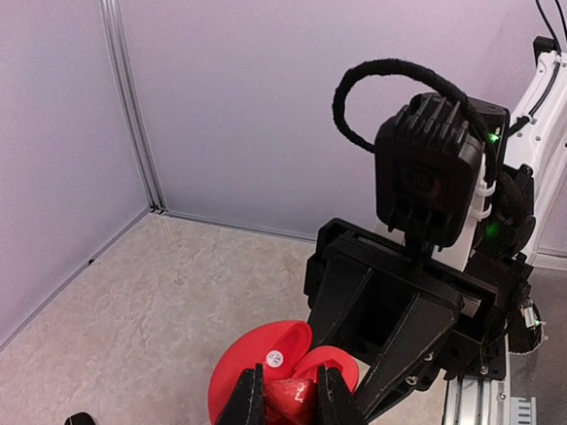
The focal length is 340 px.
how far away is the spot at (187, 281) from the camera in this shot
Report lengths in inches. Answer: About 23.5in from the camera.
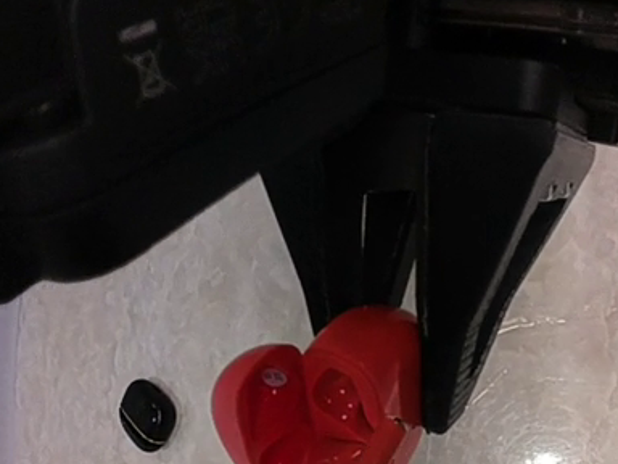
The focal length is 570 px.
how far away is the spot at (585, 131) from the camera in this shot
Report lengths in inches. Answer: About 4.3in from the camera.
